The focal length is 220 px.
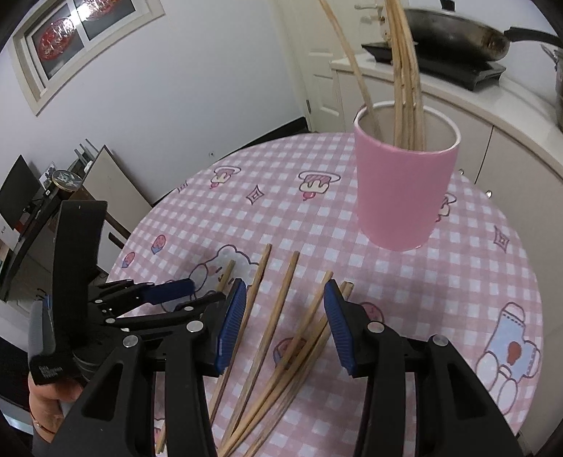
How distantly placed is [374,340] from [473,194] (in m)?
0.24

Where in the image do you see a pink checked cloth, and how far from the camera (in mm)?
(466, 282), 143 mm

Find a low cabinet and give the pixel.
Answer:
(38, 210)

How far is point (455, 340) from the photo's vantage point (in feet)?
0.40

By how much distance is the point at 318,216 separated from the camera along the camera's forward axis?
0.23 m

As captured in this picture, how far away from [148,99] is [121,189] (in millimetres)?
575

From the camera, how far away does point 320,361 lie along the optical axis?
0.485ft

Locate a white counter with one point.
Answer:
(502,112)

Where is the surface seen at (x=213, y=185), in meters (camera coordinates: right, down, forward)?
(-0.103, -0.065, 0.324)

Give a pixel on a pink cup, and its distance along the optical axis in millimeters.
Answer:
(400, 195), 135 millimeters

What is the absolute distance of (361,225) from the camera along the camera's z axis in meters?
0.20

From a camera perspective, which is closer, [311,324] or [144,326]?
[144,326]

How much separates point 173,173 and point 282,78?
40.41 inches

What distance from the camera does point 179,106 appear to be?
1159 mm

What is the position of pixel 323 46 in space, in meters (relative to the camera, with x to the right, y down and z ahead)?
(0.229, -1.019, 0.933)

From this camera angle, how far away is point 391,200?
0.473ft

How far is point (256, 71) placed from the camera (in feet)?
4.03

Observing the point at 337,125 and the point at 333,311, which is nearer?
the point at 333,311

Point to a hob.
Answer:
(470, 73)

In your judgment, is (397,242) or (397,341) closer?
(397,341)

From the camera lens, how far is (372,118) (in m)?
0.15

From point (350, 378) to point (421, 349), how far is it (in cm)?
9.2
